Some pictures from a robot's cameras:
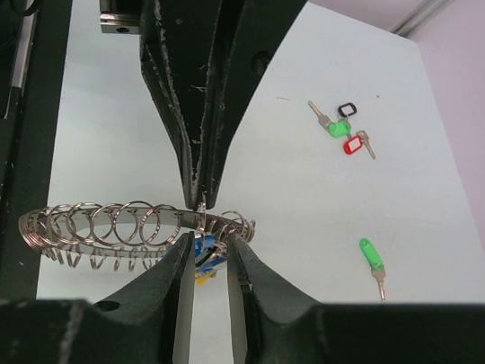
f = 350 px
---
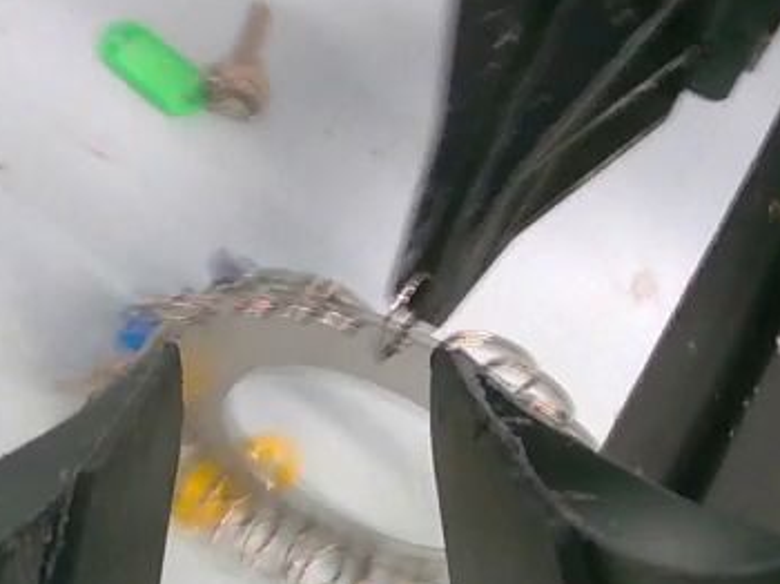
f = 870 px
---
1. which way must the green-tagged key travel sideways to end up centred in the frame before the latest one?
left
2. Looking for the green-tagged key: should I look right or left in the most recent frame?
left
